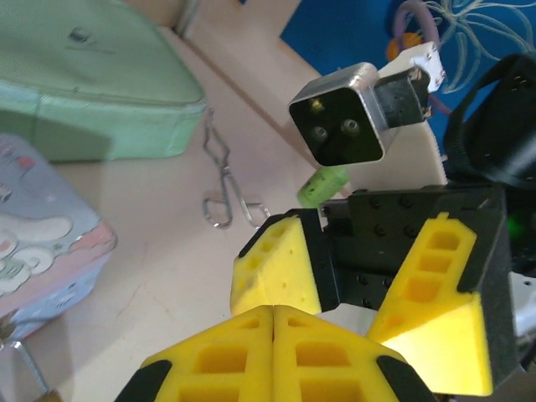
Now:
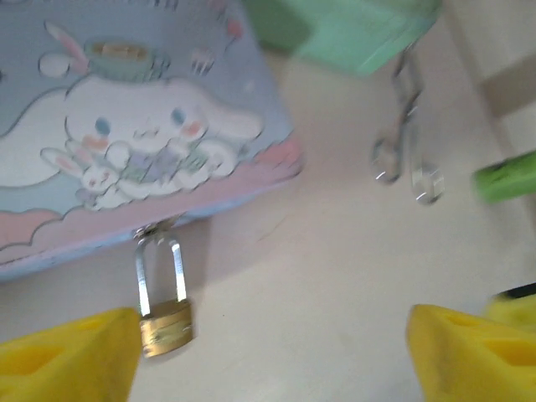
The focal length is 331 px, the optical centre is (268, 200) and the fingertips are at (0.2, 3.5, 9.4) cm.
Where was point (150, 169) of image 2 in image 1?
out of view
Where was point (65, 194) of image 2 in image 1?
out of view
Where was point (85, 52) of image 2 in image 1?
out of view
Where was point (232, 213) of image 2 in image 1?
[83, 304]
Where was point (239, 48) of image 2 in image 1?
[34, 174]
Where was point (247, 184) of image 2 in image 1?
[69, 269]
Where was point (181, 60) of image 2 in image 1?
out of view
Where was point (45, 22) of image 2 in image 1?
out of view
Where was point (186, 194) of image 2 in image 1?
[9, 296]
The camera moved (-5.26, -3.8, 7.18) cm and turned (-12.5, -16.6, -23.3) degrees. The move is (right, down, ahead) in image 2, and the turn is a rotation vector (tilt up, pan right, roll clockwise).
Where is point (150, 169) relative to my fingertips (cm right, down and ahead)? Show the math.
In image 1: out of view, so can't triangulate
Estimated depth: about 14.8 cm
Right of the camera = (x - centre x) * depth / focal length = (150 - 268) * 14.8 / 331 = -5.3 cm
Down from the camera = (y - centre y) * depth / focal length = (169 - 200) * 14.8 / 331 = -1.4 cm
Offset = (right, down, depth) - fingertips = (-5.3, -1.4, 14.8) - (0.2, 3.5, 9.4) = (-5.5, -4.9, 5.4) cm
Is that point where the fingertips would close? no
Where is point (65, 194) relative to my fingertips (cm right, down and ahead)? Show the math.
In image 1: out of view, so can't triangulate
Estimated depth: about 12.8 cm
Right of the camera = (x - centre x) * depth / focal length = (65 - 268) * 12.8 / 331 = -7.9 cm
Down from the camera = (y - centre y) * depth / focal length = (194 - 200) * 12.8 / 331 = -0.2 cm
Offset = (right, down, depth) - fingertips = (-7.9, -0.2, 12.8) - (0.2, 3.5, 9.4) = (-8.1, -3.7, 3.4) cm
Is that point where the fingertips would close? no
